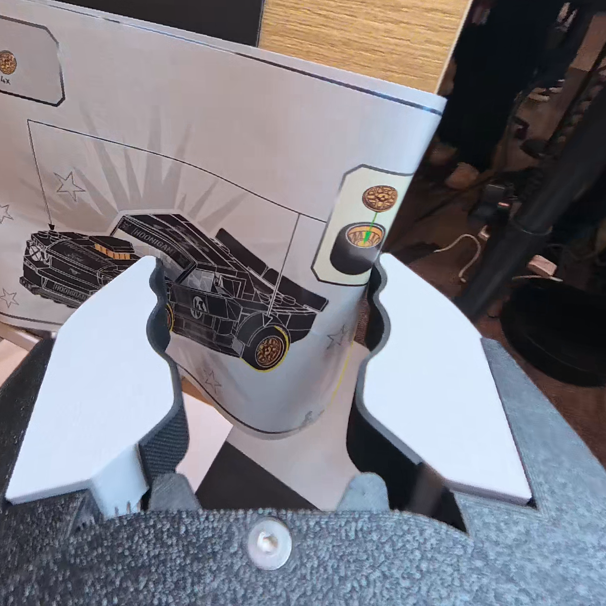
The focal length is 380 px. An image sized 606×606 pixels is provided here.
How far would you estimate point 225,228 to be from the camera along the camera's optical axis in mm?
108

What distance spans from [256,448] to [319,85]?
0.917 ft

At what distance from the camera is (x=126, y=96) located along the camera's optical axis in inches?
3.88

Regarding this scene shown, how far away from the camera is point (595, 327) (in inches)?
52.55

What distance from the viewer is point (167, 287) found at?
12.6 centimetres

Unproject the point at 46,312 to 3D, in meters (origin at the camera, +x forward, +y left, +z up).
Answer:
(0.149, 0.109, -0.004)

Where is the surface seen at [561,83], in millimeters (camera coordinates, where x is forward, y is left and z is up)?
(2899, -1880, 1646)

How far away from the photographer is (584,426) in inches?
46.36

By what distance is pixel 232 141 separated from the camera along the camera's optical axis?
3.79 inches

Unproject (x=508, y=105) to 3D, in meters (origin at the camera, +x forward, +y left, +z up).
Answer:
(1.702, -0.882, 0.879)

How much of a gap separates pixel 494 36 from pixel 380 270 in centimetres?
197.5

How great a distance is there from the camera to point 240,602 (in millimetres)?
46

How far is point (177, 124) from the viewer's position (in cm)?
9.9

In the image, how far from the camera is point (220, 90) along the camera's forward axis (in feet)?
0.300
